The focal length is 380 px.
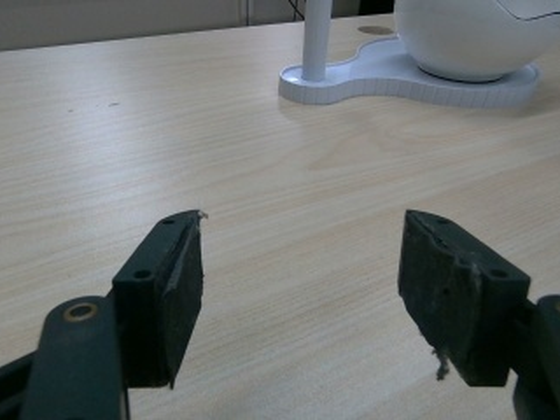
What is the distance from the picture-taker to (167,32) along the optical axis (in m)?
1.523

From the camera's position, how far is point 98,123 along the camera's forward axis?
27.4 cm

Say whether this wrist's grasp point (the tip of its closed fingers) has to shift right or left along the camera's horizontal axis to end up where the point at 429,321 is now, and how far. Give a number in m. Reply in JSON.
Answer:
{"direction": "right", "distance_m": 0.027}

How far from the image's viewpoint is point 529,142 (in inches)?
10.80

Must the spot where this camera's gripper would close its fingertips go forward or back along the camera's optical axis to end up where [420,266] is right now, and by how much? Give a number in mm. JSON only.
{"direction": "back", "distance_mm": 22}

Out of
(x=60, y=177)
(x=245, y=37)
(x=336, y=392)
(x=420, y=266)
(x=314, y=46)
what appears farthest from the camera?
(x=245, y=37)

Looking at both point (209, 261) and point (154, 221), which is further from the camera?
point (154, 221)

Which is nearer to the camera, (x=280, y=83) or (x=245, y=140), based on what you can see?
(x=245, y=140)

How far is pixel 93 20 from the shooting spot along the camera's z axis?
1.363m

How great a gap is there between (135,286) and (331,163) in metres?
0.189

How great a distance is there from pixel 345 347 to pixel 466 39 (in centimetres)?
26.0

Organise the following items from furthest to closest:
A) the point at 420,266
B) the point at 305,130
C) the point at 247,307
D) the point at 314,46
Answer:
1. the point at 314,46
2. the point at 305,130
3. the point at 247,307
4. the point at 420,266

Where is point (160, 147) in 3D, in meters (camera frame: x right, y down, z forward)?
(-0.079, -0.041, 0.250)

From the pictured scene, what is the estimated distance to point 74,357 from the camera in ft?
0.181

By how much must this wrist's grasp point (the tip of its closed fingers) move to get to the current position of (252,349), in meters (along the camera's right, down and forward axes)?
(-0.017, 0.043, 0.023)

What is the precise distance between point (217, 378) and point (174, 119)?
0.684 ft

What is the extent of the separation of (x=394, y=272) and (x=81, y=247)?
0.469 feet

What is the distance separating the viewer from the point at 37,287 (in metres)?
0.154

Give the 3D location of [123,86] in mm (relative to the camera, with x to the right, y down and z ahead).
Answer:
(-139, -110, 333)

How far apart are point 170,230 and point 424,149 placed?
0.707 ft

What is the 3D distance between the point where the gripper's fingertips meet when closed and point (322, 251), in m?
0.067

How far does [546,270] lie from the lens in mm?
174

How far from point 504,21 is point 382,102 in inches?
3.90

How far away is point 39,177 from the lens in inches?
8.52

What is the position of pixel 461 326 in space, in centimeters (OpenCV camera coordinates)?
(3.6, 2.3, 7.5)

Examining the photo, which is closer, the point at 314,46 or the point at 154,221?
the point at 154,221

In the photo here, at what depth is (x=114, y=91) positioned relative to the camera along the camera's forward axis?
323 millimetres
